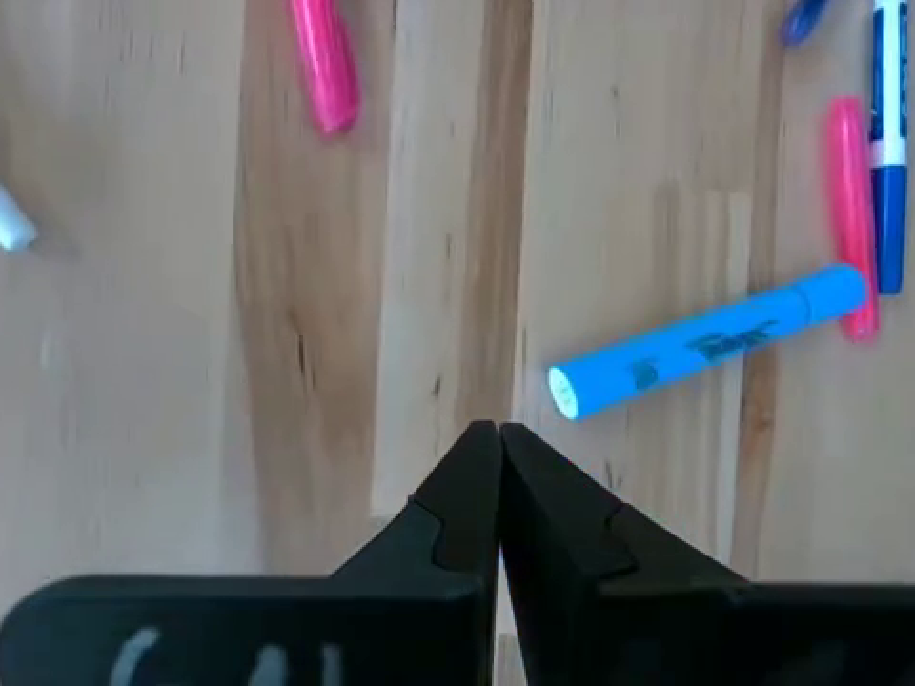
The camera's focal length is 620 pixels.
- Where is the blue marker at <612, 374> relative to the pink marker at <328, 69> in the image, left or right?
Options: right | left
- right
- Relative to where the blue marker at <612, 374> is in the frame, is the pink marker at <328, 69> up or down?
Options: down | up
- up
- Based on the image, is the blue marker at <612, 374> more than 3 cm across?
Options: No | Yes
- No
